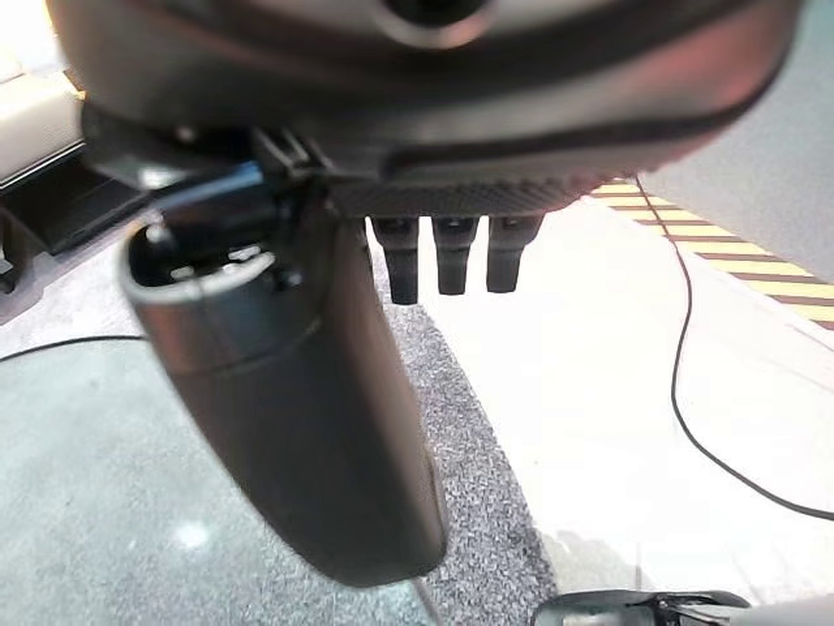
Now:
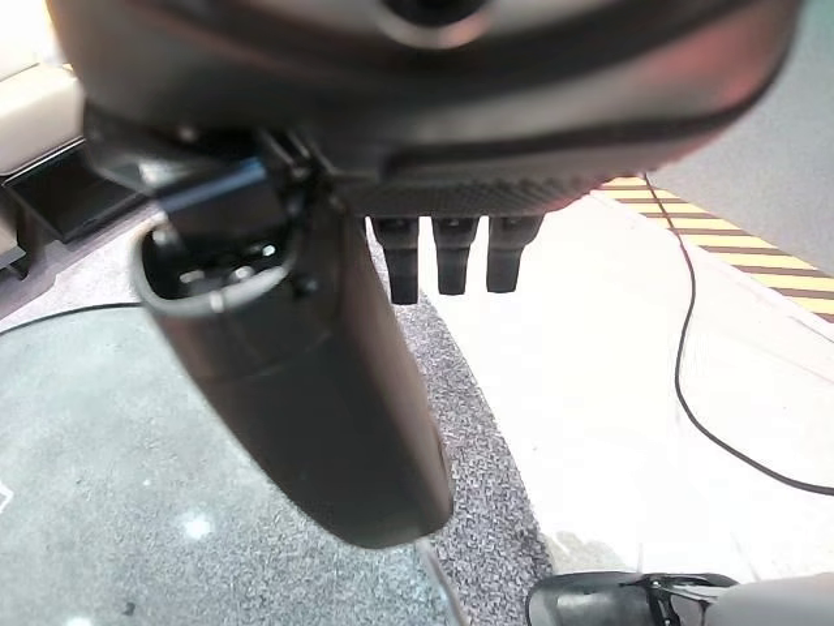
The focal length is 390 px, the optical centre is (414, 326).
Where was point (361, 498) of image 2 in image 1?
on the gripper
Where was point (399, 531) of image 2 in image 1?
on the gripper
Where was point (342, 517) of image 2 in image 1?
on the gripper
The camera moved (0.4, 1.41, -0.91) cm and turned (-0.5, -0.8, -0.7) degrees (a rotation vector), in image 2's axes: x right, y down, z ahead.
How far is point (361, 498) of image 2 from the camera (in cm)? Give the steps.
Same point in image 1: it moves with the camera, so can't triangulate
Estimated depth ≈ 7.4 cm
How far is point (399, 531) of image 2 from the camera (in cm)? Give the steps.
Same point in image 1: it moves with the camera, so can't triangulate
Estimated depth ≈ 8.2 cm
